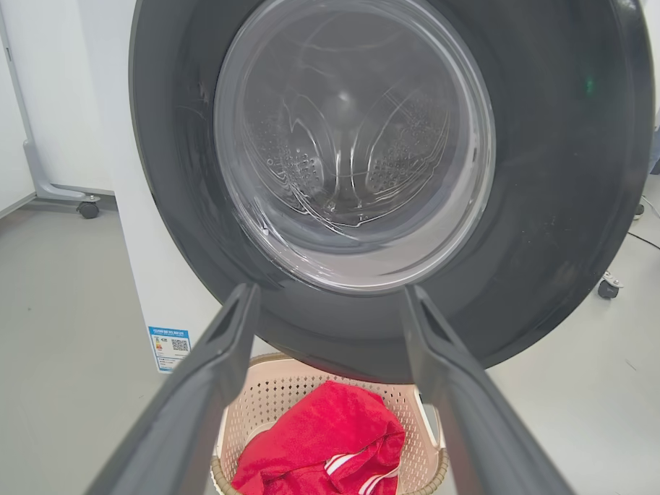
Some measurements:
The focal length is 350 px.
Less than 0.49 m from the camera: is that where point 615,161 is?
yes
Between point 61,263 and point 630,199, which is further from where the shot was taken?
point 61,263
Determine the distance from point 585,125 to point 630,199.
about 0.054 m
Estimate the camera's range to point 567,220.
about 0.238 m
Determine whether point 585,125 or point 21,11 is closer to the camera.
point 585,125
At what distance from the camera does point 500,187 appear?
about 0.266 m
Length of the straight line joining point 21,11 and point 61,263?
about 0.599 m
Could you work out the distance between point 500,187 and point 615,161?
about 0.073 m
